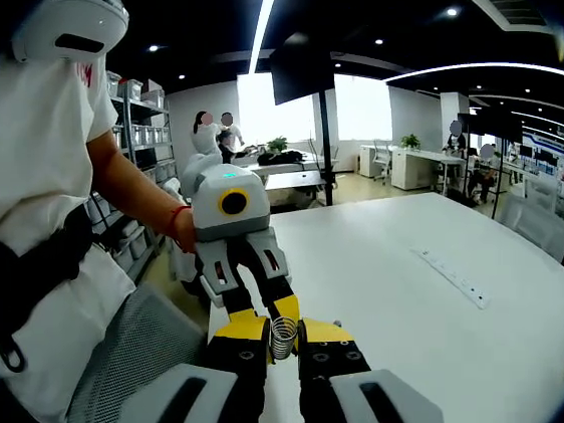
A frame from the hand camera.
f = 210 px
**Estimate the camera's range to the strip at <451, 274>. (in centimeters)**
Estimated at 41.4cm.

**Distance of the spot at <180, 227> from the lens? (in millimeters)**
I'd estimate 253mm.

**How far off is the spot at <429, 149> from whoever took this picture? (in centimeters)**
499.1cm, roughly.

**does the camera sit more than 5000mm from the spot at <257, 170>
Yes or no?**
No

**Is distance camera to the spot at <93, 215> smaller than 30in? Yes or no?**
No

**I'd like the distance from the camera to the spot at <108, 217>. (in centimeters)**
I'd estimate 133.6cm.

